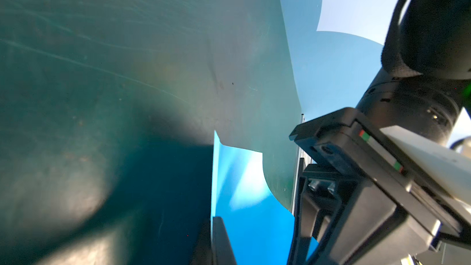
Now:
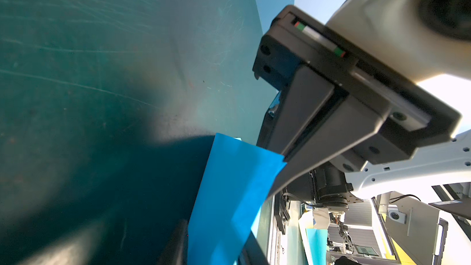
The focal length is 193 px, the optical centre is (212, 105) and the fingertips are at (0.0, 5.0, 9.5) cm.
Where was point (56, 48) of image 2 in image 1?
[116, 44]
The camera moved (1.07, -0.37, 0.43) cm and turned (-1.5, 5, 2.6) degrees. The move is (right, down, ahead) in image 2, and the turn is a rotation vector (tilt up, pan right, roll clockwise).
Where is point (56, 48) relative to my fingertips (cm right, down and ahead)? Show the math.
Match in image 1: (116, 44)
Lens distortion: small
Without the rotation = (116, 44) rotated by (1.5, -5, -2.6) degrees = (90, 40)
Shift in x = 90 - 56 = 34 px
Pixels from centre = 90 - 212 = -122 px
Depth = (focal length · move right - pixels from centre · move ahead) / shift = (193 · 1.07 - (-122) · 0.43) / 34 = (206.51 - (-52.46)) / 34 = 258.97 / 34 = 7.6 cm
Right of the camera ≈ -6.2 cm
Down from the camera ≈ -2.1 cm
From the fingertips = (right, down, depth) - fingertips = (-6.2, -2.1, 7.6) - (0.0, 5.0, 9.5) = (-6.2, -7.1, -1.9) cm
If I closed now, would that point be between the fingertips? no
